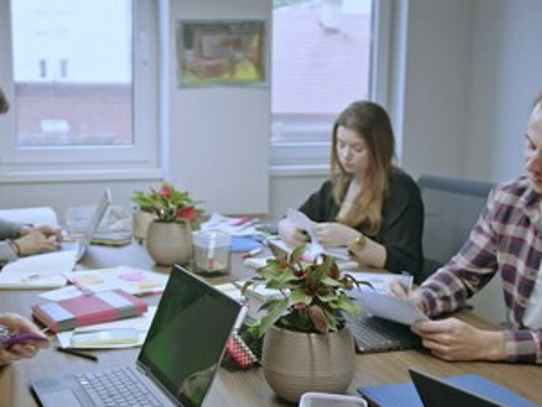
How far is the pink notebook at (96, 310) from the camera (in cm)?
166.9
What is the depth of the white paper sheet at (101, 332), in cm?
162.6
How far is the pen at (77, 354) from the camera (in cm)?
146.8
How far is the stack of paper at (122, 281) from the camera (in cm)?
200.6
